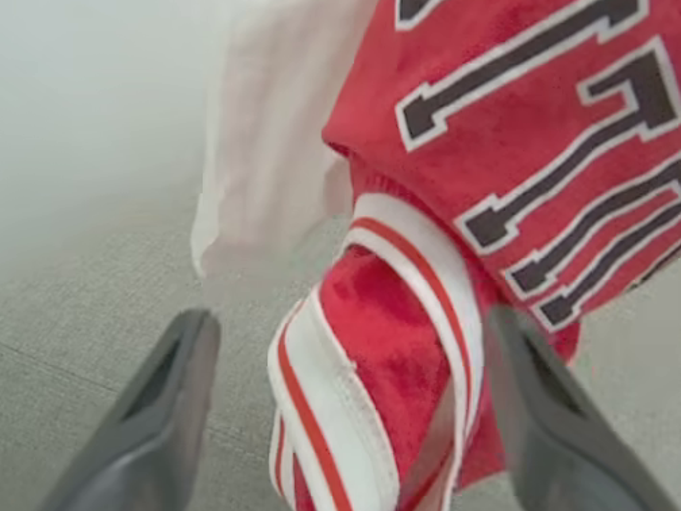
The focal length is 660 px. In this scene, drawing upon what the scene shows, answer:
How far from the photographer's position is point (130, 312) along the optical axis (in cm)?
40.2

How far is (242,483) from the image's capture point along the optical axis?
0.34m

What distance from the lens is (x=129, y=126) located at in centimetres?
85.1

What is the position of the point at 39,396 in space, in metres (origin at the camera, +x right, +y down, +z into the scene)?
(-0.174, 0.082, 0.375)

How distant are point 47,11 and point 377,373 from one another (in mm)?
681

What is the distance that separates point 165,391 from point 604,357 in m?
0.37

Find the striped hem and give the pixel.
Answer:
(339,430)

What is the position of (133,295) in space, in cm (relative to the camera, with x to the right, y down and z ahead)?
(-13.1, 2.5, 41.5)

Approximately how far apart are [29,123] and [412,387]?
2.215 ft

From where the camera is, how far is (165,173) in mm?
949

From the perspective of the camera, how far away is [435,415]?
0.502 feet

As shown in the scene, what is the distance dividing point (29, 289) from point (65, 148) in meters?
0.39

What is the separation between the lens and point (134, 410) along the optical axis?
0.274 ft

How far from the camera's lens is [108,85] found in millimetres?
794

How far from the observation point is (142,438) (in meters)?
0.08
